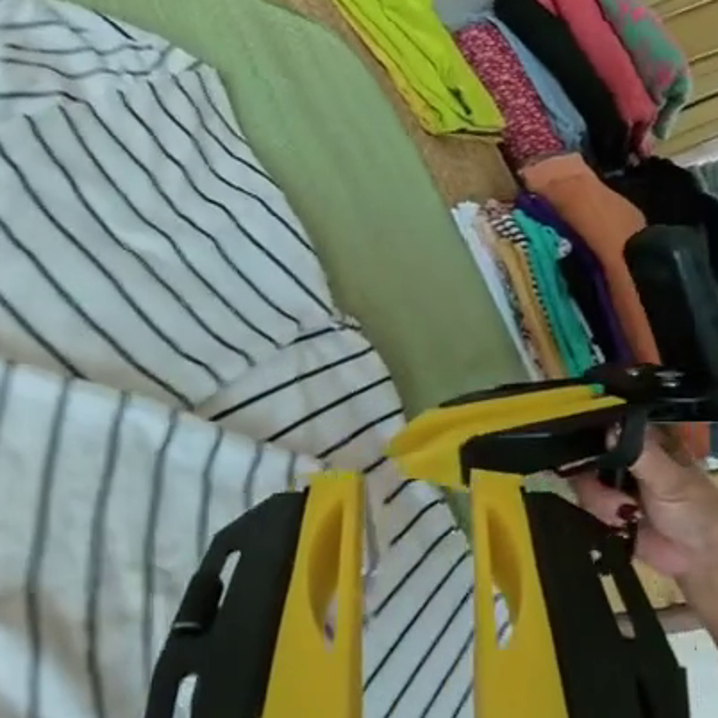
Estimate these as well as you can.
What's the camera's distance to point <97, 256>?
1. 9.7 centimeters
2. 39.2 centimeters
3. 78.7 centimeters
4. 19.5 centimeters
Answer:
4
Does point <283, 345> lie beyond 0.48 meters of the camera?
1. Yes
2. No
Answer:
2
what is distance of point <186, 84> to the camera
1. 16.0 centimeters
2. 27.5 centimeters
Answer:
2
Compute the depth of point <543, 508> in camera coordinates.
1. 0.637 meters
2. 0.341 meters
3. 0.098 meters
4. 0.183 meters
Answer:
3
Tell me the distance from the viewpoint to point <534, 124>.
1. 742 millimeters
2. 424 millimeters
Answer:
1
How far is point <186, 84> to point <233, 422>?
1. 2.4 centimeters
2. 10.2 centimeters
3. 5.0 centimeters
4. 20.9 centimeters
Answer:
4
